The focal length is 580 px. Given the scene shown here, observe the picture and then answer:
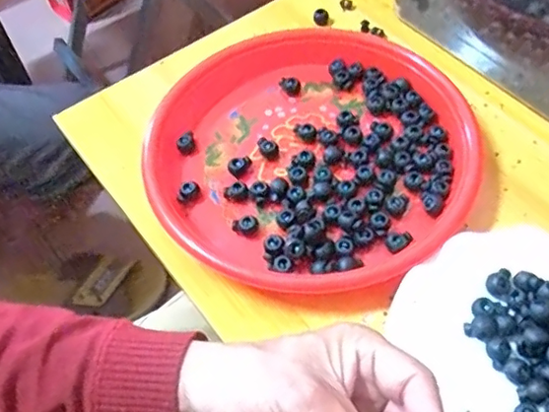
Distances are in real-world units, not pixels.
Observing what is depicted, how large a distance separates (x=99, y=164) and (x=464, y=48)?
0.354m

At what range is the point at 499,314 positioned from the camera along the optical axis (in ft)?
1.201

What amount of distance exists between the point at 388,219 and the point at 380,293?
63 mm

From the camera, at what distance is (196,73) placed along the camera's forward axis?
19.48 inches

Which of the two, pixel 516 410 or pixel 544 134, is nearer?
pixel 516 410

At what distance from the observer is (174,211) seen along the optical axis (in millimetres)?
445

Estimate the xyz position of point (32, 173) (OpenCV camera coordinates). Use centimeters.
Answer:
(-29.0, -3.8, 70.8)

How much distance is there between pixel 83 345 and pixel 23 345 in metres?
0.030

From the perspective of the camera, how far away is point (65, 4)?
139.6 cm

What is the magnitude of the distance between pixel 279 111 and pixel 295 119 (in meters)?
0.017

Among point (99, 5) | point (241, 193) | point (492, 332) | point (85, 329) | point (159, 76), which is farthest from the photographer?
point (99, 5)

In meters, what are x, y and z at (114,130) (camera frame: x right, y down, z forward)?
(-0.151, -0.072, 0.558)

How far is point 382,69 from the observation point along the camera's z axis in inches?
20.06

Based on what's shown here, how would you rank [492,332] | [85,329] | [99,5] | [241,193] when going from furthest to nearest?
[99,5], [241,193], [492,332], [85,329]

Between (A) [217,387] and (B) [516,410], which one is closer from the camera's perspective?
(A) [217,387]

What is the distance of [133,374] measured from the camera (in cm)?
29.3

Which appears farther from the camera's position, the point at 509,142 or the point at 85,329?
the point at 509,142

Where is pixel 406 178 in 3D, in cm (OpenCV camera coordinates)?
(10.1, -2.1, 43.9)

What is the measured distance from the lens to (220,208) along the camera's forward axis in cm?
45.0

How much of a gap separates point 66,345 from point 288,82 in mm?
298

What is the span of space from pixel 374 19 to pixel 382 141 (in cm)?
17.2

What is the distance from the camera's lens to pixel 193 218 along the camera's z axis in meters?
0.448

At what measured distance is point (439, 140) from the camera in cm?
45.9
